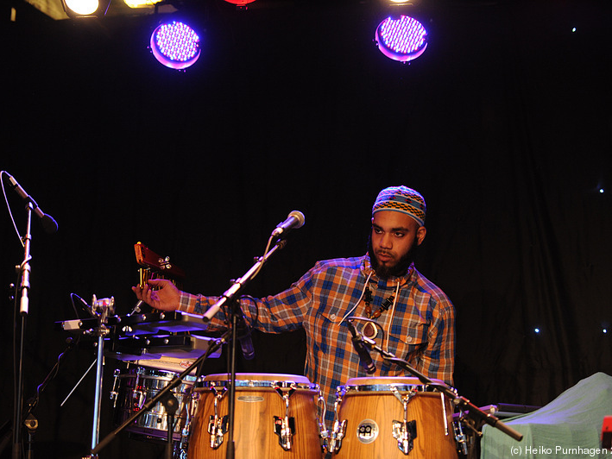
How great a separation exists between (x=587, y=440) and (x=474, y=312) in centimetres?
135

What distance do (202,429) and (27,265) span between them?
1292 mm

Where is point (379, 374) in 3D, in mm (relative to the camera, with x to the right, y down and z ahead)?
(414, 821, 3680)

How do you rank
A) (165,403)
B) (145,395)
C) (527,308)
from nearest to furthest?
(165,403) < (145,395) < (527,308)

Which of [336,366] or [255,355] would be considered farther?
[255,355]

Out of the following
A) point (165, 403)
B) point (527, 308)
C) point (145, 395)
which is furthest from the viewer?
point (527, 308)

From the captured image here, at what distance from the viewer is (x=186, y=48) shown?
464 cm

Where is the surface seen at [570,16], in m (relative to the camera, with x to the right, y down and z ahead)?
(1.83, -1.47, 4.54)

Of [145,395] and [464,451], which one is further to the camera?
[145,395]

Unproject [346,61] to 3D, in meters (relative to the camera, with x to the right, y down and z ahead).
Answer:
(0.30, -1.23, 4.78)

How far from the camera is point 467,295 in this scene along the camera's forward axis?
4.35 metres

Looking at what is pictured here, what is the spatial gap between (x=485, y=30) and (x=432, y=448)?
3.09 metres

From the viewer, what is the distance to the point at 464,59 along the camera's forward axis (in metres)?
4.63

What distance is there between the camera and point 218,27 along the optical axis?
4864 millimetres

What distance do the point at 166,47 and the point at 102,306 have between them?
2.16 meters

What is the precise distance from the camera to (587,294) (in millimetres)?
4197

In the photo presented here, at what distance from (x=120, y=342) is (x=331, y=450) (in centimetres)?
124

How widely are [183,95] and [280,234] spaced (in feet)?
8.16

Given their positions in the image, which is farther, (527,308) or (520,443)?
(527,308)

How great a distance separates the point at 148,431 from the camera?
11.5 ft

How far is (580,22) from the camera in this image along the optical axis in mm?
4515

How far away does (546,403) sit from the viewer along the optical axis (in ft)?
13.6

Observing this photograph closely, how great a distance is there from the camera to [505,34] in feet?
15.1
